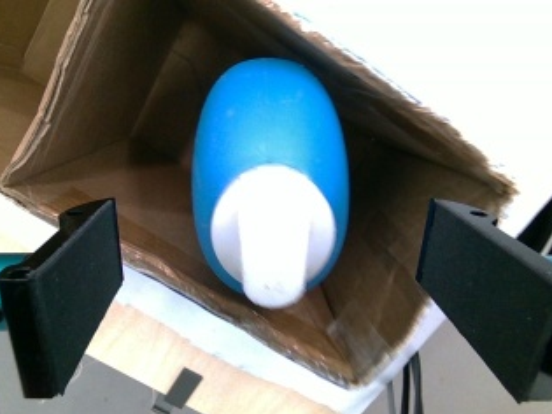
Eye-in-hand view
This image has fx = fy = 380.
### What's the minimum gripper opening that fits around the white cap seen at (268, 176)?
3.3 cm

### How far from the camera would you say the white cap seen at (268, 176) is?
9.7 cm

